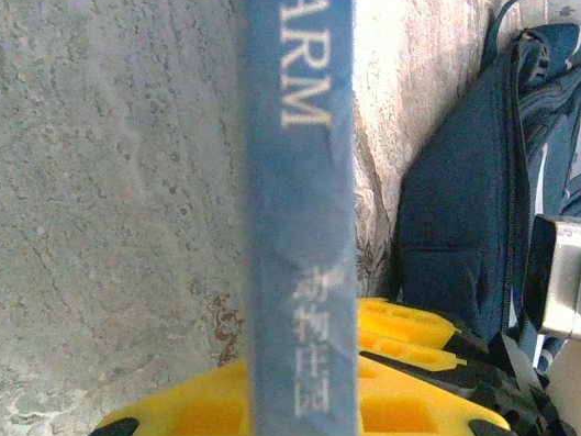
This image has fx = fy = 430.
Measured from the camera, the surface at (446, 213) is 24 cm away.
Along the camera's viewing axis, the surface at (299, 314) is 5 cm out.
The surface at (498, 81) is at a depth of 26 cm.
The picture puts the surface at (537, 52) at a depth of 34 cm.
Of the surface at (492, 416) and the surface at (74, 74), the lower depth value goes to the surface at (492, 416).
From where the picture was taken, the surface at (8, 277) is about 10 cm away.
